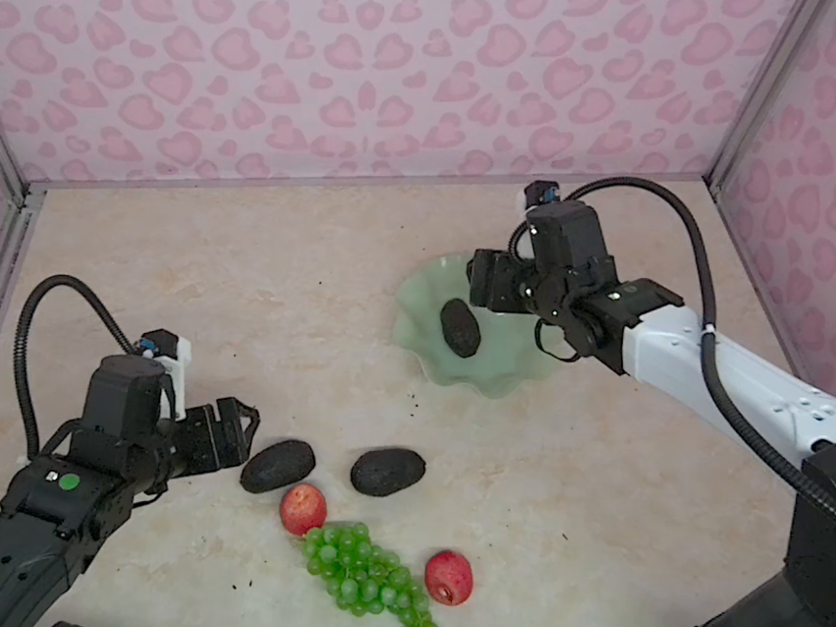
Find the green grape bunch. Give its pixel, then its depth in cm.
(364, 579), 79.4 cm
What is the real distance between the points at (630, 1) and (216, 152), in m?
0.665
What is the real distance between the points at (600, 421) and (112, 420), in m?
0.637
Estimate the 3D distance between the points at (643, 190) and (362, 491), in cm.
46.4
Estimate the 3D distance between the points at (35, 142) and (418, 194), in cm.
63.2
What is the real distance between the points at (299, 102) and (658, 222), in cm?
61.3
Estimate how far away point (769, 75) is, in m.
1.087
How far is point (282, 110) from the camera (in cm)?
115.8
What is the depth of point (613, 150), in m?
1.225
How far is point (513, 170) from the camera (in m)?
1.259
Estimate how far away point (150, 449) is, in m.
0.671
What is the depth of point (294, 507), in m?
0.843
